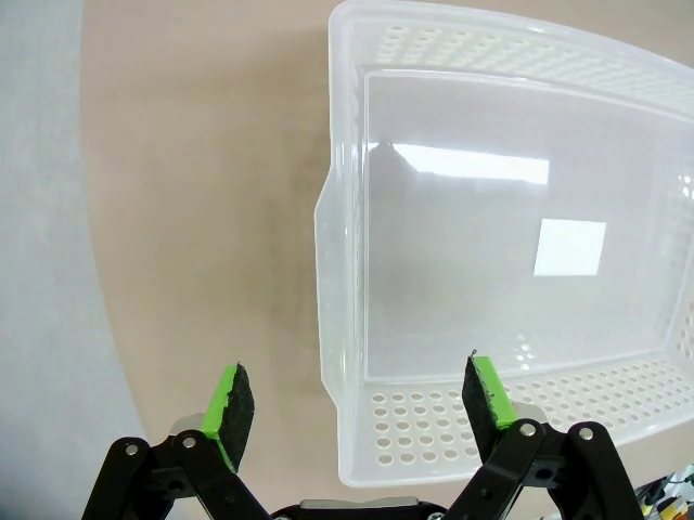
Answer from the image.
depth reading for the point at (639, 414) ... 197mm
the white square sticker seen at (572, 247) camera range ... 214mm
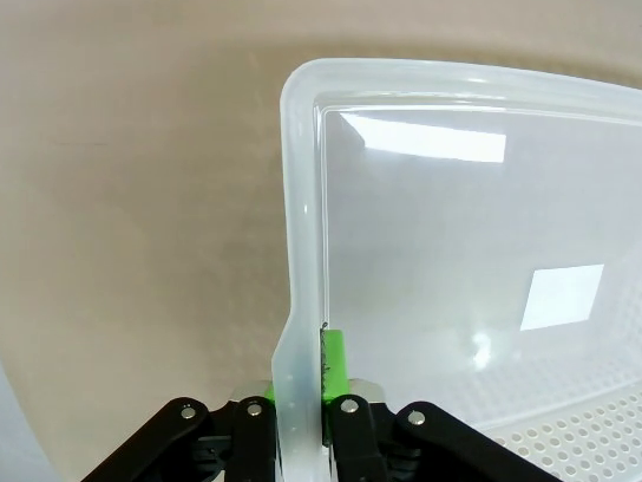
depth reading for the point at (581, 64) ... 156mm
the point at (445, 417) camera range ... 100mm
